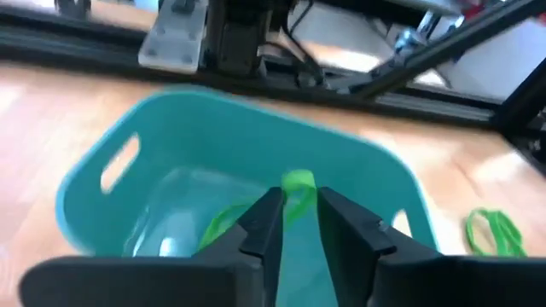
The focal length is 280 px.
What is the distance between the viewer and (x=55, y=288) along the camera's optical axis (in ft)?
0.12

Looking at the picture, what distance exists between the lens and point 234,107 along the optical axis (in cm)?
16.3

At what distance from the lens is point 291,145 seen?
17.3 cm

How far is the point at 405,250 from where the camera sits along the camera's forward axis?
0.198ft

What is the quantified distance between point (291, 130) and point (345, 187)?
53 mm

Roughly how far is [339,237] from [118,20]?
364 mm

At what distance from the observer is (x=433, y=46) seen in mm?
268

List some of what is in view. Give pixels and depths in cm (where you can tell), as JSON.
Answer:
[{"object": "green rubber band", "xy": [292, 189]}, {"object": "teal basket", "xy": [213, 136], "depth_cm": 17.4}]

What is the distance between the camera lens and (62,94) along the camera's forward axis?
0.22m

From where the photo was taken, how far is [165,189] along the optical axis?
17.1 centimetres

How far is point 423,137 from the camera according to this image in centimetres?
30.8

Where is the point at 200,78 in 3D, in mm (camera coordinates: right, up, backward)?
(-68, 72, -254)

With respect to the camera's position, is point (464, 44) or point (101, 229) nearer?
point (101, 229)

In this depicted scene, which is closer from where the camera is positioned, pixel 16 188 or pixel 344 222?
pixel 344 222

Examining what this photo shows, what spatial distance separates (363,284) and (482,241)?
0.21 metres

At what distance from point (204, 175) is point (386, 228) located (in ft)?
0.45

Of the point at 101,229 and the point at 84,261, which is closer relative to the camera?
the point at 84,261

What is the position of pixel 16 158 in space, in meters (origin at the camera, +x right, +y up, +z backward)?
(-0.158, -0.001, -0.167)
